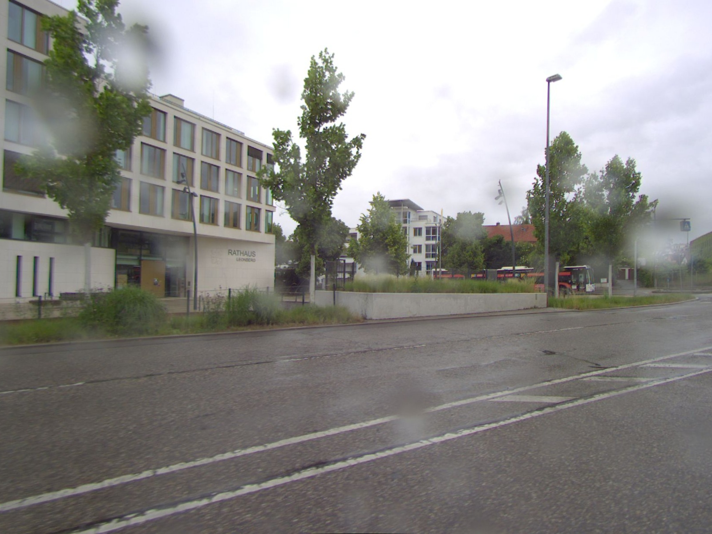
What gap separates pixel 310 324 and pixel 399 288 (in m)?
3.85

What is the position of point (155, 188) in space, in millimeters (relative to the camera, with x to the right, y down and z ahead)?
(-18175, -6836, 39976)

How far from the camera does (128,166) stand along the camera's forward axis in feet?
122

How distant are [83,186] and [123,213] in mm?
30150

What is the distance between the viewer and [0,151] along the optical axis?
1151 inches

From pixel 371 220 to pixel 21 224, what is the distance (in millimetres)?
24910

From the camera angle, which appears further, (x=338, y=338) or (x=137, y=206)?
(x=137, y=206)

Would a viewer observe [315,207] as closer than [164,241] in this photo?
Yes

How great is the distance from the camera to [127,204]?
3723 centimetres

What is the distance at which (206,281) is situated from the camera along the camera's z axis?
154ft

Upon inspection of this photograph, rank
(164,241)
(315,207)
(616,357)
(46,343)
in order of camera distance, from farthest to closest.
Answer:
1. (164,241)
2. (315,207)
3. (46,343)
4. (616,357)

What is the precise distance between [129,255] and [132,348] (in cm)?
3559

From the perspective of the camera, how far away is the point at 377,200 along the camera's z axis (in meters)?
29.6

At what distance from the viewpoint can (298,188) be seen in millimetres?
12753

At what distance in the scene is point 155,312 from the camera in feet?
33.5

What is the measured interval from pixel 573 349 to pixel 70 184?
1078 centimetres

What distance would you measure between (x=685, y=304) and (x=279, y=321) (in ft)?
62.3

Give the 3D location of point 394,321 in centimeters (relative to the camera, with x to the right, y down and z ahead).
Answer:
(111, 149, 1237)

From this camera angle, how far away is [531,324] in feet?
39.5

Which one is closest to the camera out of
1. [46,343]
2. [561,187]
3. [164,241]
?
[46,343]

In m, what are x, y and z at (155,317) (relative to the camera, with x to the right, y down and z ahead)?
(-4.77, 1.15, 10.48)

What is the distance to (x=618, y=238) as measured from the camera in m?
25.6

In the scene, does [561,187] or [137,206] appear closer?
[561,187]
